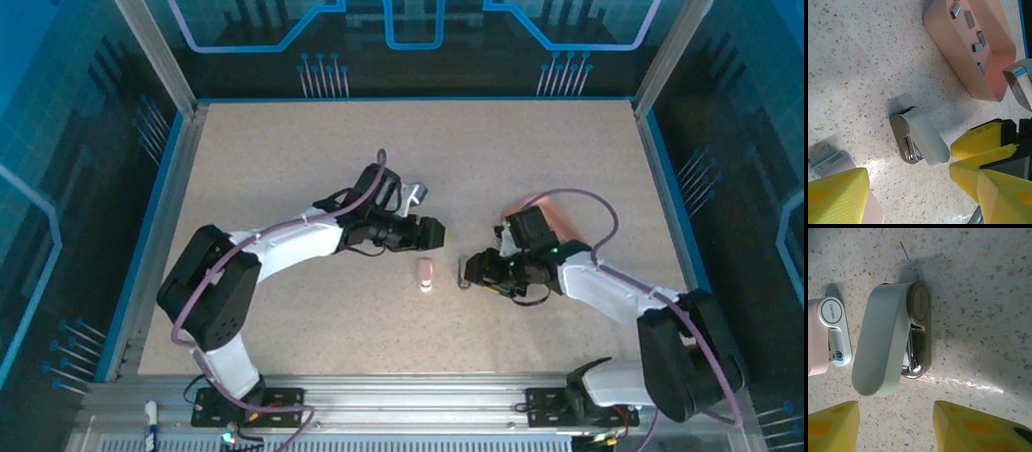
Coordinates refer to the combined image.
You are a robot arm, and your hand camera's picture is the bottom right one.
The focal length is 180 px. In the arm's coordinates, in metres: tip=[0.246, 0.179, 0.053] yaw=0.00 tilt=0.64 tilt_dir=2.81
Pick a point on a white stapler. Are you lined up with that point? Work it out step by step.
White stapler: pixel (890, 340)
Going straight down, the gripper lands at: (933, 376)
Gap right in the picture ≈ -0.005 m
Gap up in the picture ≈ 0.036 m
Picture right, in the arm's axes = (cos(yaw), sin(yaw)) = (cos(0.00), sin(0.00)) = (1.000, 0.000)
Picture up, in the arm's axes = (-sin(yaw), cos(yaw)) = (0.000, 1.000)
Move = gap right × picture right + gap up × picture up = -0.005 × (1.000, 0.000) + 0.036 × (0.000, 1.000) = (-0.005, 0.036) m
Target = tip + move = (0.246, 0.179) + (-0.005, 0.036) = (0.241, 0.215) m
Length of the move = √((-0.005)² + 0.036²) = 0.036 m
Lined up (within 0.02 m)? 0.036 ≥ 0.02, so no
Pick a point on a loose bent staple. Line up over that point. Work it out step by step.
Loose bent staple: pixel (902, 250)
Going straight down, the gripper lands at: (933, 376)
Gap right in the picture ≈ -0.023 m
Gap up in the picture ≈ 0.084 m
Picture right, in the arm's axes = (cos(yaw), sin(yaw)) = (cos(0.00), sin(0.00)) = (1.000, 0.000)
Picture up, in the arm's axes = (-sin(yaw), cos(yaw)) = (0.000, 1.000)
Move = gap right × picture right + gap up × picture up = -0.023 × (1.000, 0.000) + 0.084 × (0.000, 1.000) = (-0.023, 0.084) m
Target = tip + move = (0.246, 0.179) + (-0.023, 0.084) = (0.223, 0.263) m
Length of the move = √((-0.023)² + 0.084²) = 0.087 m
Lined up already (within 0.02 m)? 0.087 ≥ 0.02, so no
